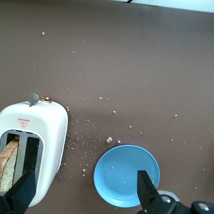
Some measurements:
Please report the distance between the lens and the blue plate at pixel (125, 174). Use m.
0.531 meters
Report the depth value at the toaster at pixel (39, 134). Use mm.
342 millimeters
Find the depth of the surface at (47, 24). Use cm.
47.3 centimeters
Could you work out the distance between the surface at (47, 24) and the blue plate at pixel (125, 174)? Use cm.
49.4 centimeters
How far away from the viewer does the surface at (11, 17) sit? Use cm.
46.3 centimeters
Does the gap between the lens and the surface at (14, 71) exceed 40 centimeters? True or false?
True
